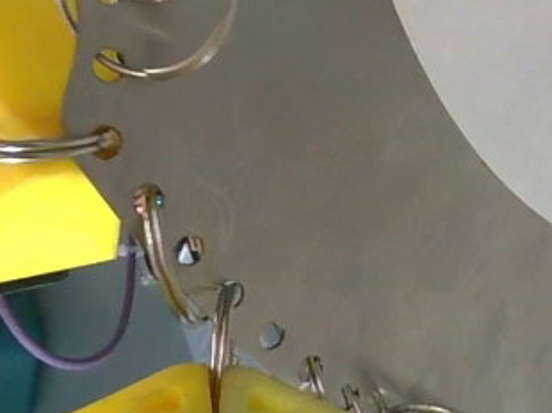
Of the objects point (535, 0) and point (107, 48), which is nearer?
point (107, 48)

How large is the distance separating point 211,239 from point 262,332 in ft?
0.055

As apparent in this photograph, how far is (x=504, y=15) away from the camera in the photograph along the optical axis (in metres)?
0.252

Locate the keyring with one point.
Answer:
(223, 337)

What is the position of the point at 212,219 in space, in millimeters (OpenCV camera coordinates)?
(-9, 2, 97)

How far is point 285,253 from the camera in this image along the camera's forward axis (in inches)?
4.22

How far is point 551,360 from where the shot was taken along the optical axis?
6.19 inches

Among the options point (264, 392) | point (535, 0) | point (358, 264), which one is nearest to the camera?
point (264, 392)

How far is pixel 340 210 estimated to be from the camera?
0.115 meters

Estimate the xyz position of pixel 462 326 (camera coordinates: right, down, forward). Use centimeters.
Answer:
(3.5, 2.3, 13.9)

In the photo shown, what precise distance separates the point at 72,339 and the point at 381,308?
2.003 feet

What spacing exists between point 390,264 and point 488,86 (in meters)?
0.153

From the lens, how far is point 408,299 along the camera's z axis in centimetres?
12.8

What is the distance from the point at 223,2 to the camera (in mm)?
94

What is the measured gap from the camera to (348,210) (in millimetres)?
117

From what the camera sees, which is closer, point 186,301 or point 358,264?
point 186,301

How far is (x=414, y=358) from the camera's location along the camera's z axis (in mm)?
128
